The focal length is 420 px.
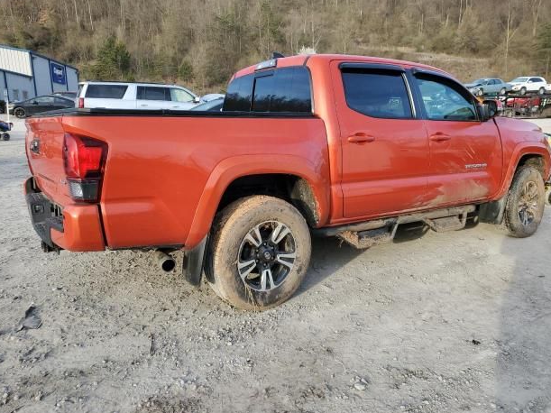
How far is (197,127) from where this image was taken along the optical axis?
2887mm

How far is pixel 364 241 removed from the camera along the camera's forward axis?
12.8ft

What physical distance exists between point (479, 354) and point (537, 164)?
3.75 meters

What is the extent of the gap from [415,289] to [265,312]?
4.68 feet

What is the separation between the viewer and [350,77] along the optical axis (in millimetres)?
3723

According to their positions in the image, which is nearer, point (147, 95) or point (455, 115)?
point (455, 115)

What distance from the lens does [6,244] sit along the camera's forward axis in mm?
4787

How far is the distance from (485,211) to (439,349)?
9.08ft

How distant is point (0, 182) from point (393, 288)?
8047mm

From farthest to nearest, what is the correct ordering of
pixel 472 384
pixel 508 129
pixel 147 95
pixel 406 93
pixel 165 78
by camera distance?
1. pixel 165 78
2. pixel 147 95
3. pixel 508 129
4. pixel 406 93
5. pixel 472 384

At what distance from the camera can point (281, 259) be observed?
347 centimetres

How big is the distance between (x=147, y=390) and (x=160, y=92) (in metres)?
15.9

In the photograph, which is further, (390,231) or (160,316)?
(390,231)

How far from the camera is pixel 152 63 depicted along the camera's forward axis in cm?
7522

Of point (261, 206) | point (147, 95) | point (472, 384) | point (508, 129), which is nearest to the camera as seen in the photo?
point (472, 384)

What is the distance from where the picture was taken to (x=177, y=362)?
2731 millimetres

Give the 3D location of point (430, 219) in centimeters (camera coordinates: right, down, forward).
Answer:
(168, 14, 457)

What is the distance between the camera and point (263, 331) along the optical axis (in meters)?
3.13

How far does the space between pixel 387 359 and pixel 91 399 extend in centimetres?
182

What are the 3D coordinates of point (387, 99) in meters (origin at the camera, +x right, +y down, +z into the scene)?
(1.04, -1.00, 3.95)

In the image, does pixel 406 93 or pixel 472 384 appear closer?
pixel 472 384

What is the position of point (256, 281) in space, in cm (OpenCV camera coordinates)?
(-16, 62, 348)

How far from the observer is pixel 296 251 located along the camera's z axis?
349 centimetres
